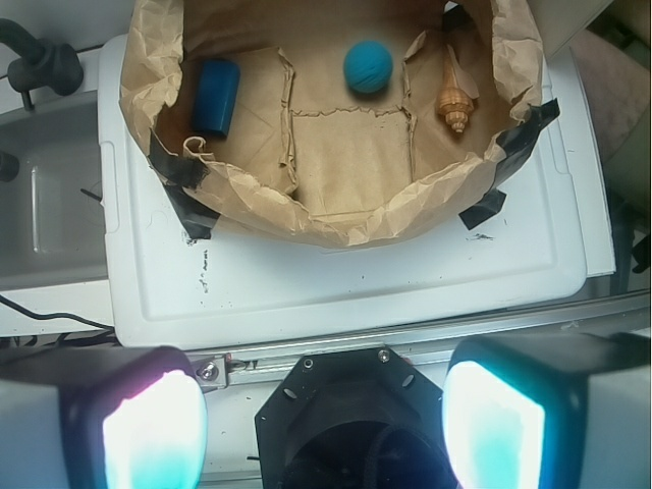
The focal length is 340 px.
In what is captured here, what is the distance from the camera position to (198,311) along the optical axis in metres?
0.29

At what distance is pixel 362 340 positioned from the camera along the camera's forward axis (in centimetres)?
28.3

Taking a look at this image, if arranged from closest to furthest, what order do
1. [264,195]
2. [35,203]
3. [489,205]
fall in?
[264,195] → [489,205] → [35,203]

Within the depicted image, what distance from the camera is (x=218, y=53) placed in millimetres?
300

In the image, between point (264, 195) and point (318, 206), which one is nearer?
point (264, 195)

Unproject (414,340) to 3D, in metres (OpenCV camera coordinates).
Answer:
(0.088, 0.077, 0.280)

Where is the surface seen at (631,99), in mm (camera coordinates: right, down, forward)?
(429, -201, 392)

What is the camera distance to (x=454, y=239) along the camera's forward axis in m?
0.29

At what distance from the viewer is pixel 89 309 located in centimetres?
30.6

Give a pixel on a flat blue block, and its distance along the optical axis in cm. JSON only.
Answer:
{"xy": [214, 95], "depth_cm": 28.7}

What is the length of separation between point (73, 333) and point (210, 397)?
148 mm

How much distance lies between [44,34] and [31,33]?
13 mm

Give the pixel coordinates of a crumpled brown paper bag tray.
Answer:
[336, 219]

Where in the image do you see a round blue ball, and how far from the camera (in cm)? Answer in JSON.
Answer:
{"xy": [368, 67], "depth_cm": 27.0}

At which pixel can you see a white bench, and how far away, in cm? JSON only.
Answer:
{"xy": [336, 286], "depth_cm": 28.7}

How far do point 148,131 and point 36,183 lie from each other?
0.973 feet

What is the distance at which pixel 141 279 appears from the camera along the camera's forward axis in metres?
0.30

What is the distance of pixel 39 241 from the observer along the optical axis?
356mm

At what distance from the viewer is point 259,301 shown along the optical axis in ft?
0.95

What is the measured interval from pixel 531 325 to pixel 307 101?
0.28 metres

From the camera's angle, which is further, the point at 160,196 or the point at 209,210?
the point at 160,196
